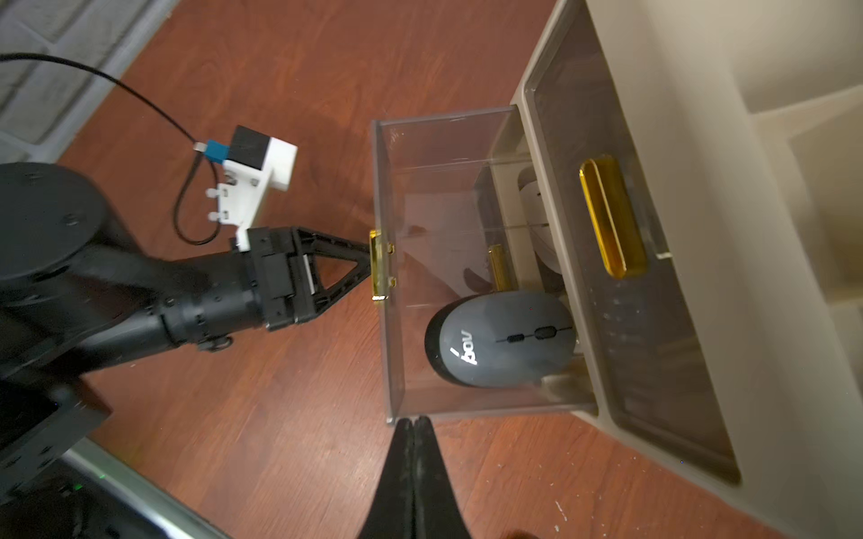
Q1. On which side should I place a label so it stays clear of the gold handle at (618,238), left or right?
A1. left

Q2. When the gold handle is dragged toward the photo's centre, which side of it leads, left or right?
A2. left

Q3. If a loop walks image rows from top to bottom, which of the gold handle or the dark grey mouse does it hit first?
A3. the gold handle

Q4. Using a depth slice that isolates whichever of the gold handle and the dark grey mouse is nearer, would the slice exclude the dark grey mouse?
A4. yes

